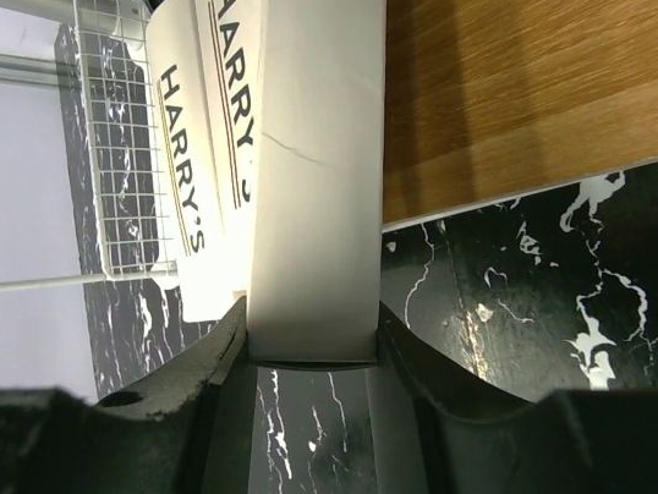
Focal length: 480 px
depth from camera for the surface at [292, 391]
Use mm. Approximately 267mm.
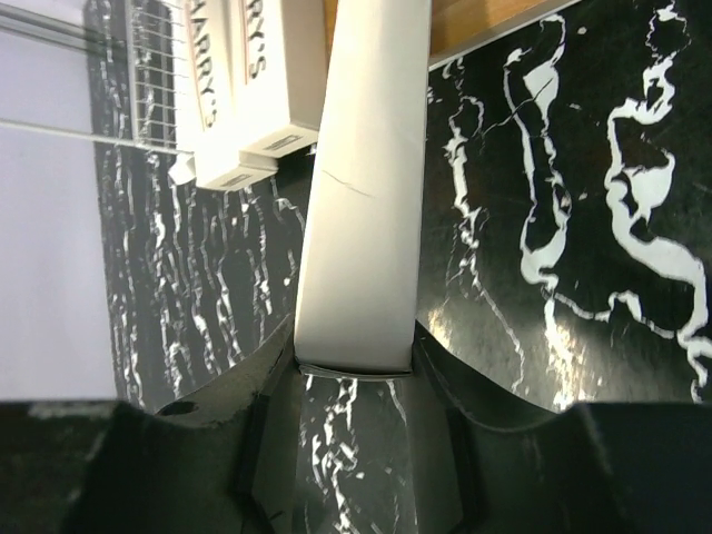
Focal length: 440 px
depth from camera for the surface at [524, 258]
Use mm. Approximately 193mm.
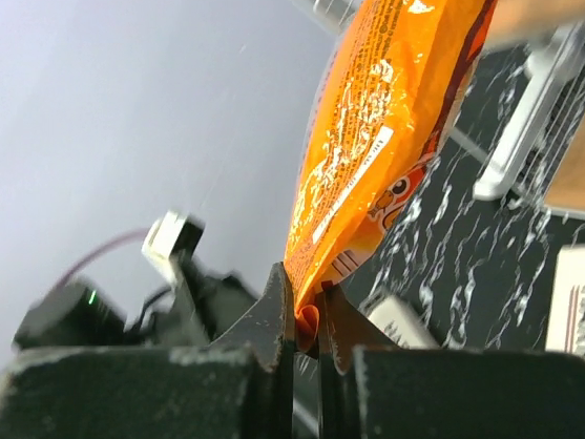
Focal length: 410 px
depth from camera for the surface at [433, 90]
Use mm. Approximately 89mm.
